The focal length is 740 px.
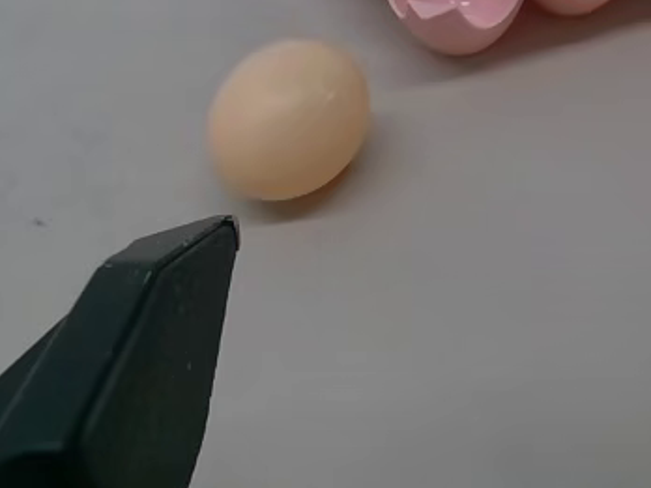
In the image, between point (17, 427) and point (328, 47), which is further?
point (328, 47)

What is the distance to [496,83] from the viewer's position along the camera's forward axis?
234mm

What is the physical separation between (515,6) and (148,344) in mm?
191

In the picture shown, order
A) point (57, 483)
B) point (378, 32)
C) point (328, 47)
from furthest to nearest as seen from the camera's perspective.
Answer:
point (378, 32) → point (328, 47) → point (57, 483)

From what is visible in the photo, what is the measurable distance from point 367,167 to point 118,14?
0.135m

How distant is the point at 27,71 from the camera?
0.266 meters

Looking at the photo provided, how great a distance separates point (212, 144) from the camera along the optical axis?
197mm

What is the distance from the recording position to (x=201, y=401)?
0.090 meters

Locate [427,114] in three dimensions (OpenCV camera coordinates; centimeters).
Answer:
(3.2, -4.0, 22.6)

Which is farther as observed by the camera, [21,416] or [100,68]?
[100,68]

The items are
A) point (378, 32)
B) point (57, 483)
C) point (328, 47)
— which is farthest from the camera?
point (378, 32)

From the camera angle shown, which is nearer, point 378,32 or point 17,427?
point 17,427

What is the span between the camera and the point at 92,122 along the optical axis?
0.242 metres

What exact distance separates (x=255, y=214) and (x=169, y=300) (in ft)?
0.417

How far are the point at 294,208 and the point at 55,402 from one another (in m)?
0.143

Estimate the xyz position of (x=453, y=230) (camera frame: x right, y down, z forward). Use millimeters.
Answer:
(34, -4, 192)

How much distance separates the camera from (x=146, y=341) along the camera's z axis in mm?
73

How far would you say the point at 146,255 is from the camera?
0.083 metres

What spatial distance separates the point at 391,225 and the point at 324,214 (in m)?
0.019

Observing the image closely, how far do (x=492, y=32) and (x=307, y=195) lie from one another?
0.082m

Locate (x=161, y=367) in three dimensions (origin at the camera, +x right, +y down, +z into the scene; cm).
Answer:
(-1.6, 1.2, 7.6)

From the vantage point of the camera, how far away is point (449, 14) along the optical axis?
0.217 metres

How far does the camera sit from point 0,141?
240mm
